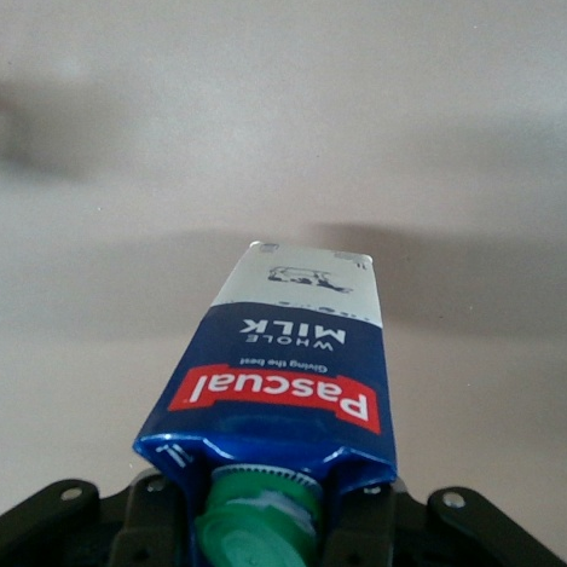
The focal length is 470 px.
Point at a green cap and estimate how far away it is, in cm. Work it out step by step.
Pixel: (259, 524)
Opposite edges: (197, 518), (320, 518)
Size in pixels = 320 − 197 = 123 px
Physical size ≈ 2.9 cm
Distance from the camera = focal length × physical size / size in pixels = 470 × 2.9 / 123 = 11.1 cm
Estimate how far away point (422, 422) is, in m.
0.432
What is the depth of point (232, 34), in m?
0.347
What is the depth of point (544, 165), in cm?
35.1
